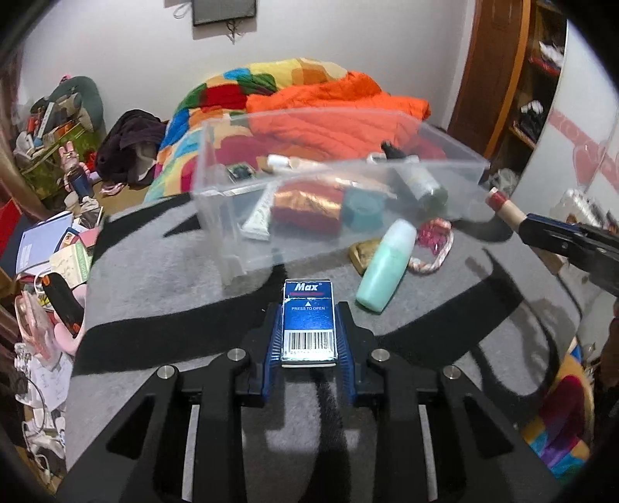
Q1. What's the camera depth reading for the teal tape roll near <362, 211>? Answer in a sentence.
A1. Its depth is about 16.3 cm.

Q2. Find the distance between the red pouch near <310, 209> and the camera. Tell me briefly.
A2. Looks like 14.4 cm.

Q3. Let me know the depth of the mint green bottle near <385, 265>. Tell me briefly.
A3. Somewhere near 15.4 cm.

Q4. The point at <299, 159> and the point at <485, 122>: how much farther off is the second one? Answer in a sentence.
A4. It's 119.2 cm farther away.

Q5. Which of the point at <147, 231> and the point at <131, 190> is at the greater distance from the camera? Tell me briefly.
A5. the point at <131, 190>

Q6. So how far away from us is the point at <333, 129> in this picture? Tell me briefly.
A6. 26.6 cm.

